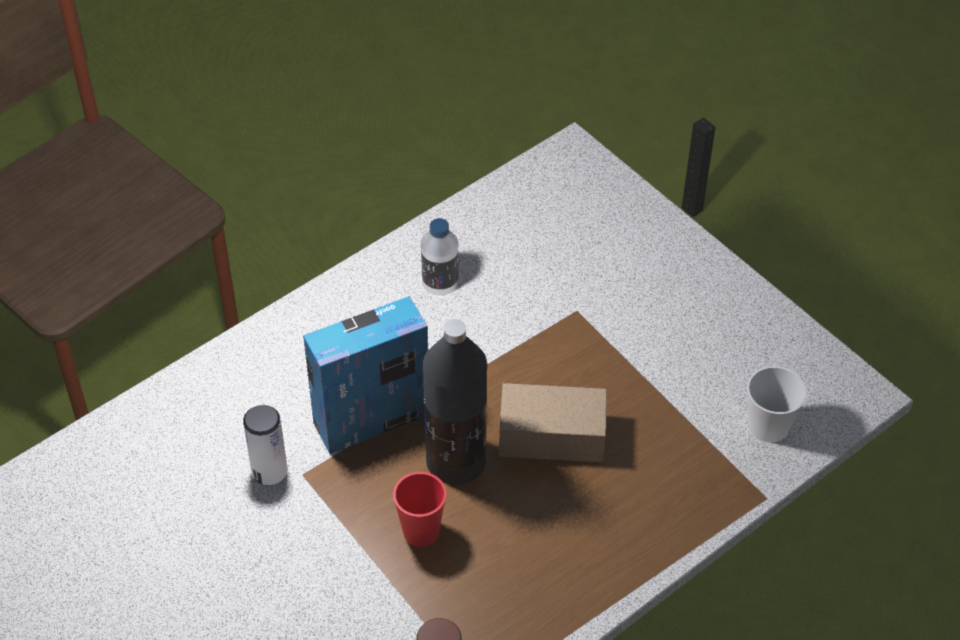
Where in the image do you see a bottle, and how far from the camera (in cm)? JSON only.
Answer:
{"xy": [455, 406], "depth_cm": 239.9}

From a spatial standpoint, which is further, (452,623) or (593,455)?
(593,455)

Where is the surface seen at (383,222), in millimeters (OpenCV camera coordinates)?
(-220, -222, 4000)

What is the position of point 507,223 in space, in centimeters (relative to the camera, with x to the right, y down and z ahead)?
(4.5, -15.8, 287.1)

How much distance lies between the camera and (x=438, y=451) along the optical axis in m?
2.50

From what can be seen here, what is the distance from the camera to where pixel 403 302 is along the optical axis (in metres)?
2.49

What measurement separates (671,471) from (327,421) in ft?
1.66

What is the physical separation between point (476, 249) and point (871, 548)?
1.15 meters

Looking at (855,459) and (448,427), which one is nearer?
(448,427)

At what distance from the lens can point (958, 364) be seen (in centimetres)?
375.3

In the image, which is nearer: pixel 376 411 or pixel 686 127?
pixel 376 411

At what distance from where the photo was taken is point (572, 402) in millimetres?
2559

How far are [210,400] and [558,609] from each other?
2.051ft

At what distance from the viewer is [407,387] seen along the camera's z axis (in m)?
2.55

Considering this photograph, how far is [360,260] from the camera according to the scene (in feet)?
9.25

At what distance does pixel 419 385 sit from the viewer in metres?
2.56

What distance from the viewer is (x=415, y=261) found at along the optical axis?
281.9 cm

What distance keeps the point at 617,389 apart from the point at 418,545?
40.6 centimetres
